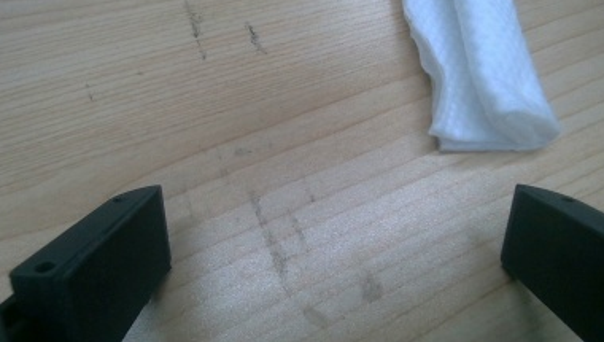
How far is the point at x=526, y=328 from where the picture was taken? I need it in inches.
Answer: 3.6 in.
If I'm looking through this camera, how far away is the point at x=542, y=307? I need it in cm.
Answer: 9.4 cm, roughly.
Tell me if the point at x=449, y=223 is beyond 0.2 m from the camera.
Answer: no
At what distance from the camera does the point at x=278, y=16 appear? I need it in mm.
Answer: I'd estimate 143 mm.
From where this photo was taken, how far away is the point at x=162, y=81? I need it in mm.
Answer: Estimated at 128 mm.
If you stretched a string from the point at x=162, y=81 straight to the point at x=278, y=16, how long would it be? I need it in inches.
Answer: I get 2.1 in.
